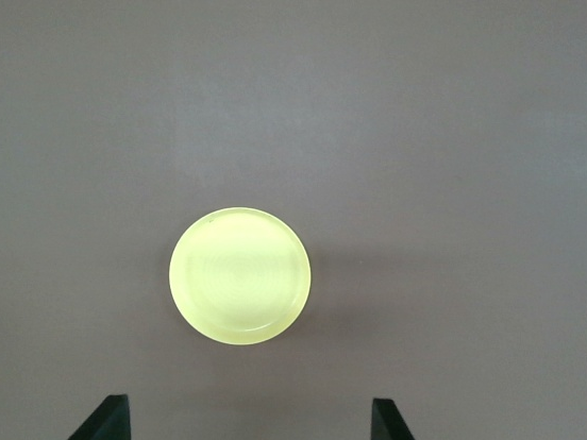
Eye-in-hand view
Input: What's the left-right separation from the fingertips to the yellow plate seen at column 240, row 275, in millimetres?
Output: left 40 mm
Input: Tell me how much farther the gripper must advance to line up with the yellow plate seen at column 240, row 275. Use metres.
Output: approx. 0.396 m
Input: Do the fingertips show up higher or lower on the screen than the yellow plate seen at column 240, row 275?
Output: lower
